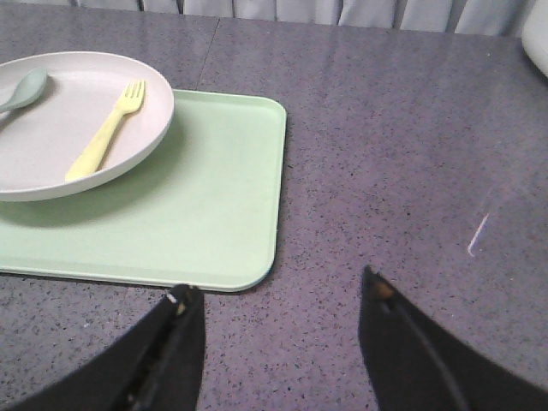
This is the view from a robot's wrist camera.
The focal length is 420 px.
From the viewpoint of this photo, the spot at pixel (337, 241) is 14.5 inches away.
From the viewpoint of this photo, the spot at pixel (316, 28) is 26.1 inches away.
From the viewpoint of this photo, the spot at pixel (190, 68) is 22.1 inches away.
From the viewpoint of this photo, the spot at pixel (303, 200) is 15.8 inches away.
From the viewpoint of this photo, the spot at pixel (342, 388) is 11.1 inches away.
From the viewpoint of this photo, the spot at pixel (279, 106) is 19.2 inches away.
